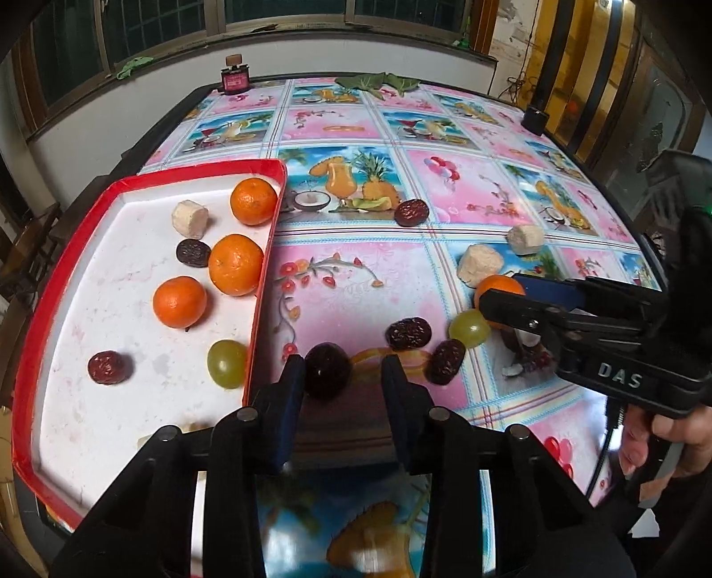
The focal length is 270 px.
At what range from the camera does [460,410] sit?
0.447ft

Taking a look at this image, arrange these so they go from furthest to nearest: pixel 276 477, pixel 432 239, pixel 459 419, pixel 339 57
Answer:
pixel 339 57
pixel 432 239
pixel 276 477
pixel 459 419

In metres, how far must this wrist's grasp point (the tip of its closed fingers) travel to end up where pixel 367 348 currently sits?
0.030

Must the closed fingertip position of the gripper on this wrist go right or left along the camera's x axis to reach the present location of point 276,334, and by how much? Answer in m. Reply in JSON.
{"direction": "left", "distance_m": 0.039}

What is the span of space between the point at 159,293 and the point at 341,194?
6.60 inches

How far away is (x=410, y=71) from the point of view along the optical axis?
0.972 meters

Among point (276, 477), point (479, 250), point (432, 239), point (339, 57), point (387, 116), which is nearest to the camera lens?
point (276, 477)

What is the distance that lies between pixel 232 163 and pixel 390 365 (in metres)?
0.212

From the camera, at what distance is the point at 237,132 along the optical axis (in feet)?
1.007

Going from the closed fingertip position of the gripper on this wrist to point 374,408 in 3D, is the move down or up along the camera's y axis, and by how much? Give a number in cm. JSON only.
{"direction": "down", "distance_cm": 2.8}

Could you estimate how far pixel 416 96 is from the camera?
0.434 metres

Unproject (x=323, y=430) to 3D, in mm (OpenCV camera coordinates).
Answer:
(-10, 72, 129)

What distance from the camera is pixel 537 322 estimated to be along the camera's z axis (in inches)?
4.37

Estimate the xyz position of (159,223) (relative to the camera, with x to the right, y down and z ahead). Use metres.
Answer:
(-0.165, -0.061, 0.202)

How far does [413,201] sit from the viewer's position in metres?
0.207

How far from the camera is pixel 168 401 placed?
0.126 meters

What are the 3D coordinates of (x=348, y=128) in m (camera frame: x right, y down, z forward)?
(0.008, -0.213, 0.312)

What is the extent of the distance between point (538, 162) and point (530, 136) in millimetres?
151

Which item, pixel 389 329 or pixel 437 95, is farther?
pixel 437 95

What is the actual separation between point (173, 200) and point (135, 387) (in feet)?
0.584

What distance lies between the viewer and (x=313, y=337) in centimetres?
15.9

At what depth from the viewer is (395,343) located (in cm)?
14.8

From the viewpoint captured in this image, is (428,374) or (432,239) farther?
(432,239)

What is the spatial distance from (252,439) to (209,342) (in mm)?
99

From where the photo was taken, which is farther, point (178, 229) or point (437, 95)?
point (437, 95)

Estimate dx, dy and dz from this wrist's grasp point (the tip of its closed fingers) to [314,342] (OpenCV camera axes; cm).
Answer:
(-1.6, -0.6, 2.7)

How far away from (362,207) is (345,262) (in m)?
0.063
